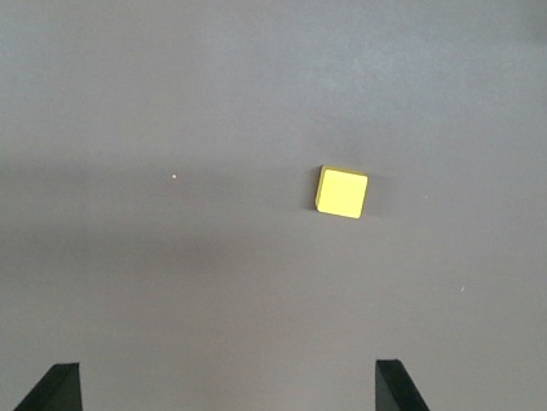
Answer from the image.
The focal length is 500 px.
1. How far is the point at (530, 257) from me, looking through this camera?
The camera is 63.6 centimetres from the point at (530, 257).
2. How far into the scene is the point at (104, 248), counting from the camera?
It's roughly 64.0 centimetres from the lens.
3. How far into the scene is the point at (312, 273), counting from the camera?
64.4 centimetres, roughly.
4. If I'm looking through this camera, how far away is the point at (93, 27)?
Roughly 58.6 centimetres.
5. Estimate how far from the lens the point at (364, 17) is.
About 58.1 centimetres from the camera.
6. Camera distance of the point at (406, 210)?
Close to 62.6 centimetres.
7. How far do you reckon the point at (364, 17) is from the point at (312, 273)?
Somewhere around 31.9 centimetres.
